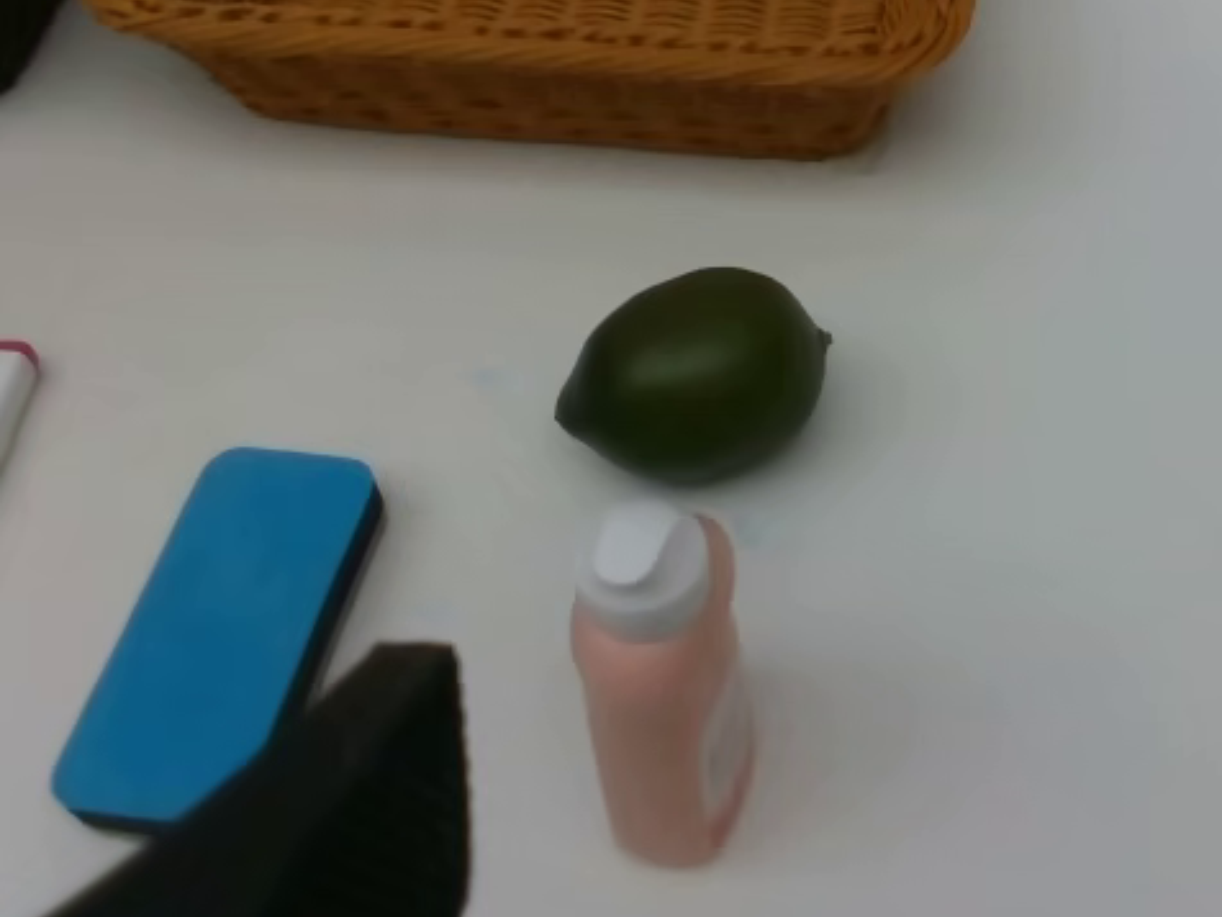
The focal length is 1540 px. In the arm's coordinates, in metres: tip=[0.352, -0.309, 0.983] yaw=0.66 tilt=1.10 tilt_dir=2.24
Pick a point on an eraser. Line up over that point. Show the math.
Eraser: at (219, 630)
Where the gripper would land: below the picture
Gap right in the picture: about -0.161 m
Gap up in the picture: about 0.145 m
Picture right, in the arm's axes = (cos(yaw), sin(yaw)) = (cos(0.66), sin(0.66)) = (0.790, 0.613)
Picture up, in the arm's axes = (-sin(yaw), cos(yaw)) = (-0.613, 0.790)
Move = gap right * picture right + gap up * picture up = -0.161 * (0.790, 0.613) + 0.145 * (-0.613, 0.790) = (-0.216, 0.016) m
Goal = tip + move = (0.352, -0.309) + (-0.216, 0.016) = (0.136, -0.293) m
Distance to move = sqrt((-0.216)^2 + 0.016^2) = 0.217 m
Lined up before moving (within 0.02 m)? 0.217 >= 0.02, so no
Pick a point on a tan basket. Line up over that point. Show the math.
Tan basket: at (517, 83)
Where the gripper would land: below the picture
Gap right in the picture: about -0.102 m
Gap up in the picture: about 0.327 m
Picture right, in the arm's axes = (cos(yaw), sin(yaw)) = (cos(0.66), sin(0.66)) = (0.790, 0.613)
Picture up, in the arm's axes = (-sin(yaw), cos(yaw)) = (-0.613, 0.790)
Move = gap right * picture right + gap up * picture up = -0.102 * (0.790, 0.613) + 0.327 * (-0.613, 0.790) = (-0.281, 0.196) m
Goal = tip + move = (0.352, -0.309) + (-0.281, 0.196) = (0.071, -0.113) m
Distance to move = sqrt((-0.281)^2 + 0.196^2) = 0.343 m
Lined up before moving (within 0.02 m)? 0.343 >= 0.02, so no
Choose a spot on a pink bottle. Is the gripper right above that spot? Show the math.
Pink bottle: at (663, 684)
Where the gripper would land: below the picture
Gap right in the picture: about -0.038 m
Gap up in the picture: about 0.091 m
Picture right, in the arm's axes = (cos(yaw), sin(yaw)) = (cos(0.66), sin(0.66)) = (0.790, 0.613)
Picture up, in the arm's axes = (-sin(yaw), cos(yaw)) = (-0.613, 0.790)
Move = gap right * picture right + gap up * picture up = -0.038 * (0.790, 0.613) + 0.091 * (-0.613, 0.790) = (-0.086, 0.049) m
Goal = tip + move = (0.352, -0.309) + (-0.086, 0.049) = (0.266, -0.260) m
Distance to move = sqrt((-0.086)^2 + 0.049^2) = 0.099 m
Lined up (within 0.02 m)? 0.099 >= 0.02, so no
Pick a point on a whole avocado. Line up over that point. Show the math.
Whole avocado: at (697, 371)
Where the gripper would land: below the picture
Gap right in the picture: about -0.040 m
Gap up in the picture: about 0.208 m
Picture right, in the arm's axes = (cos(yaw), sin(yaw)) = (cos(0.66), sin(0.66)) = (0.790, 0.613)
Picture up, in the arm's axes = (-sin(yaw), cos(yaw)) = (-0.613, 0.790)
Move = gap right * picture right + gap up * picture up = -0.040 * (0.790, 0.613) + 0.208 * (-0.613, 0.790) = (-0.159, 0.140) m
Goal = tip + move = (0.352, -0.309) + (-0.159, 0.140) = (0.193, -0.169) m
Distance to move = sqrt((-0.159)^2 + 0.140^2) = 0.212 m
Lined up before moving (within 0.02 m)? 0.212 >= 0.02, so no
